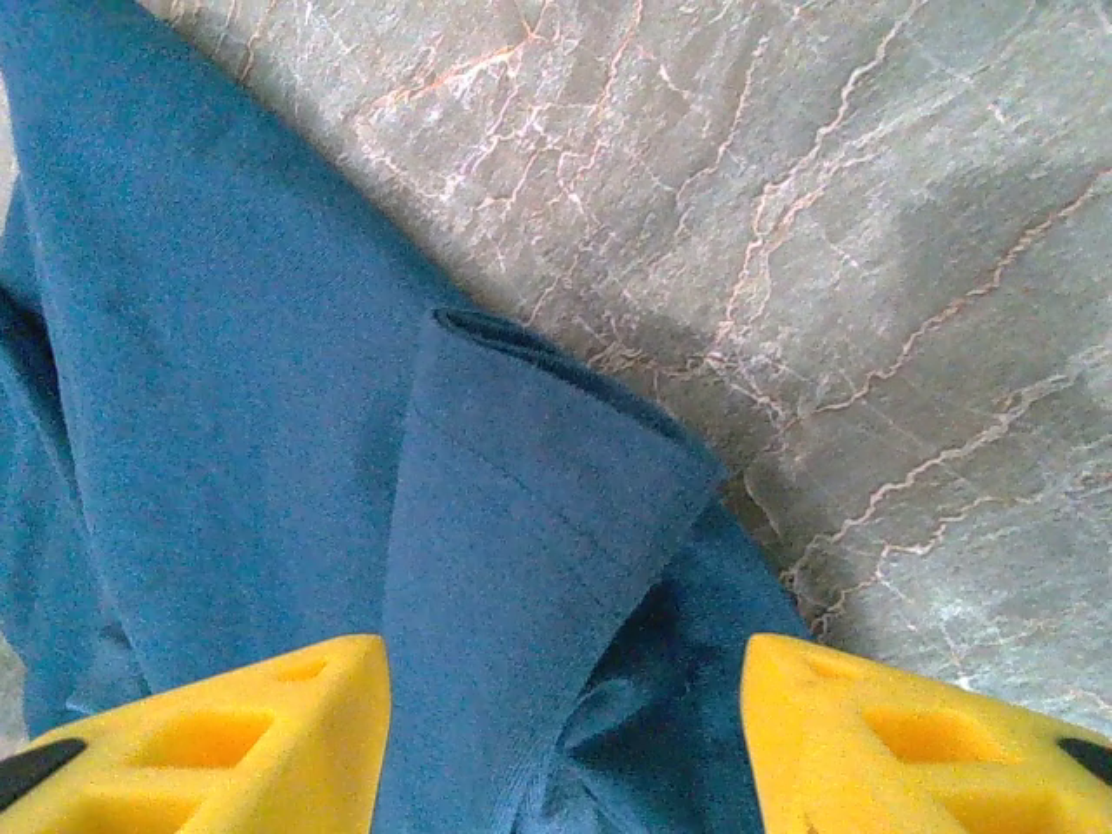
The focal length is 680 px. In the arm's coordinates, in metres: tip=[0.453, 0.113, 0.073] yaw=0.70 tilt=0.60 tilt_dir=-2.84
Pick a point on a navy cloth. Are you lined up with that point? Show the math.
Navy cloth: at (275, 443)
Going straight down, the gripper lands at: (637, 600)
Gap right in the picture ≈ -0.111 m
Gap up in the picture ≈ 0.008 m
Picture right, in the arm's axes = (cos(yaw), sin(yaw)) = (cos(0.70), sin(0.70)) = (0.765, 0.644)
Picture up, in the arm's axes = (-sin(yaw), cos(yaw)) = (-0.644, 0.765)
Move = gap right × picture right + gap up × picture up = -0.111 × (0.765, 0.644) + 0.008 × (-0.644, 0.765) = (-0.090, -0.065) m
Goal = tip + move = (0.453, 0.113) + (-0.090, -0.065) = (0.363, 0.048) m
Length of the move = √((-0.090)² + (-0.065)²) = 0.111 m
Lined up (within 0.02 m)? 0.111 ≥ 0.02, so no
